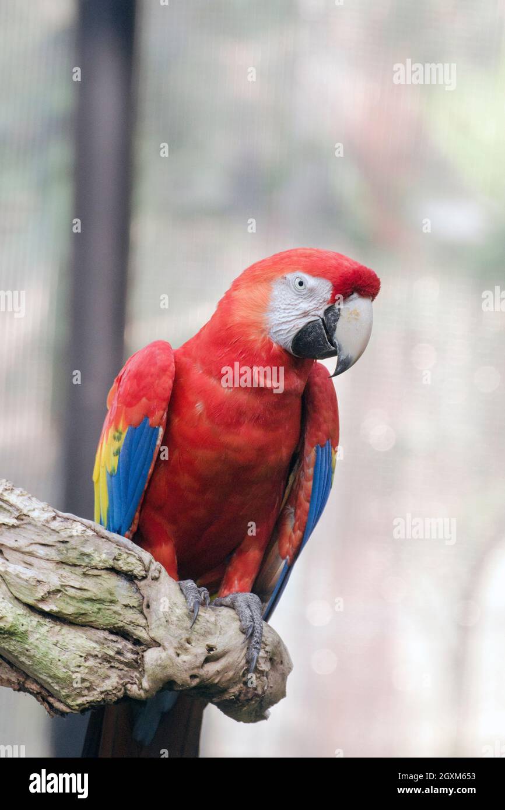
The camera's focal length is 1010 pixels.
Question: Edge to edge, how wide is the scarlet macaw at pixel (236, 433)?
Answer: About 22.4 cm across.

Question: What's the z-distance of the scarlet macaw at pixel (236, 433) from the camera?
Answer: 95.4 cm, roughly.

